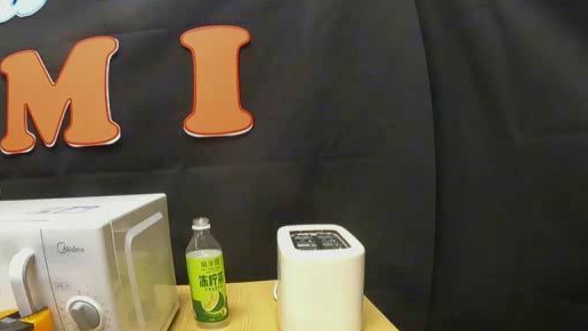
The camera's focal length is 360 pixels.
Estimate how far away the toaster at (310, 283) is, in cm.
49.7
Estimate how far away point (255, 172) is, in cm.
83.0
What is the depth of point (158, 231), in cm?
54.6
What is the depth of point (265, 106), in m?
0.815
